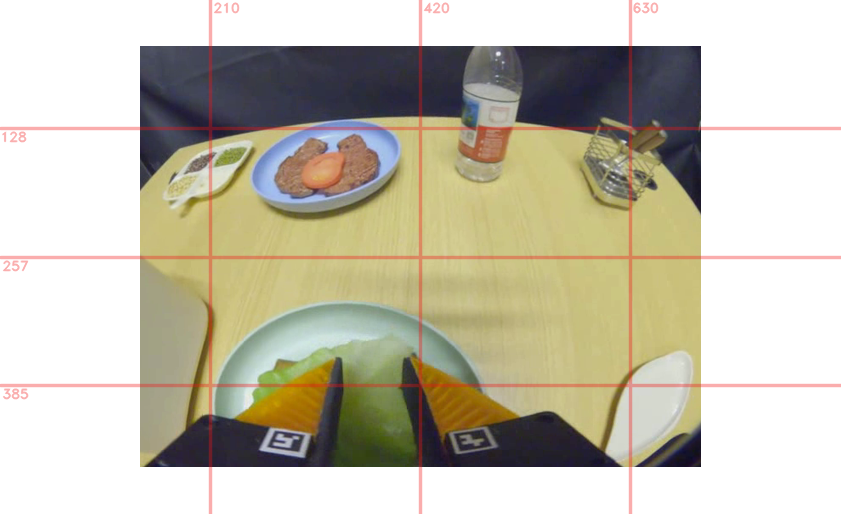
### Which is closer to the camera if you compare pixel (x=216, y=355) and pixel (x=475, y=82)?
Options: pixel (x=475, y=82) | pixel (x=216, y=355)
pixel (x=216, y=355)

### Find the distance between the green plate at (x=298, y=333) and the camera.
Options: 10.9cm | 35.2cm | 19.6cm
19.6cm

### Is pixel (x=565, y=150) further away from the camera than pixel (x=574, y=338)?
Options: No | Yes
Yes

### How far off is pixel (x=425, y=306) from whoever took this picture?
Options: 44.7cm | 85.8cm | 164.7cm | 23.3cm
23.3cm

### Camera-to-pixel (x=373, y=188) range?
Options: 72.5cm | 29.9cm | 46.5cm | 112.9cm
29.9cm

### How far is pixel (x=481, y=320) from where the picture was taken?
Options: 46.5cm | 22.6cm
22.6cm

